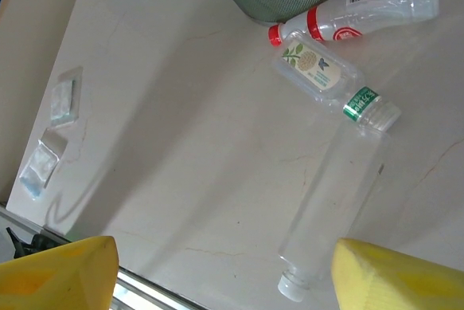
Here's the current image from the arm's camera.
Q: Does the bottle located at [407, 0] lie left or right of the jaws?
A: right
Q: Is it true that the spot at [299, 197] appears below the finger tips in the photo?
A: no
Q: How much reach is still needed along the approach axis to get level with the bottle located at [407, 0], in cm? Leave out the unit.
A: 31.1
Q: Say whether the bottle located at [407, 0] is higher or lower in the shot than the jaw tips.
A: higher
